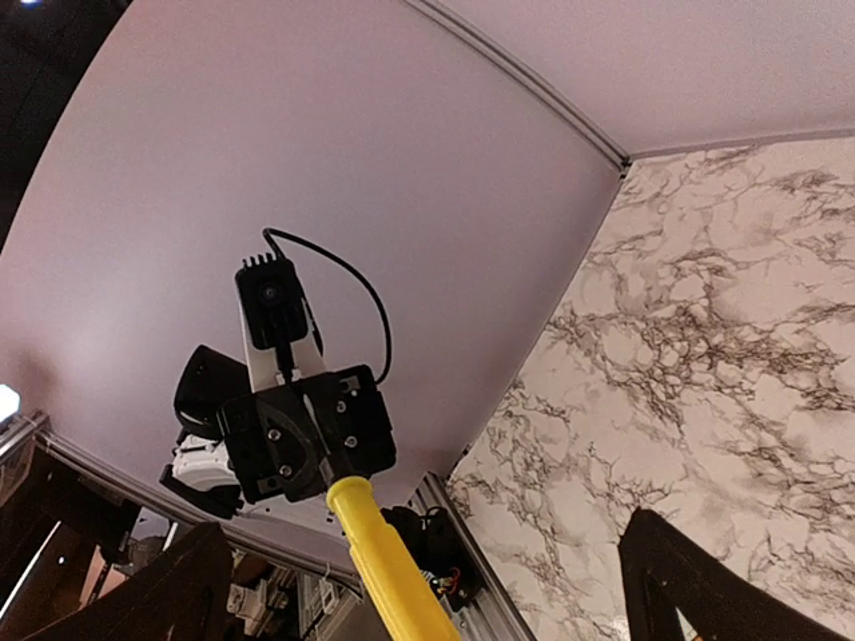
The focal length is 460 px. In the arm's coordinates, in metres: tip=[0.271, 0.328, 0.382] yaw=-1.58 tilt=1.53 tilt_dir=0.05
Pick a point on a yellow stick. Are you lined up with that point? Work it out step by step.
Yellow stick: at (410, 610)
Spot straight below the gripper: (816, 624)
Gap right in the image ≈ -0.041 m
Gap up in the image ≈ 0.004 m
Image right, in the arm's axes = (cos(yaw), sin(yaw)) = (cos(-1.58), sin(-1.58)) = (-0.009, -1.000)
Image up, in the arm's axes = (-sin(yaw), cos(yaw)) = (1.000, -0.009)
Move = gap right * image right + gap up * image up = -0.041 * (-0.009, -1.000) + 0.004 * (1.000, -0.009) = (0.004, 0.041) m
Goal = tip + move = (0.271, 0.328) + (0.004, 0.041) = (0.275, 0.369) m
Length of the move = sqrt(0.004^2 + 0.041^2) = 0.041 m
Lined up (within 0.02 m)? 0.041 >= 0.02, so no
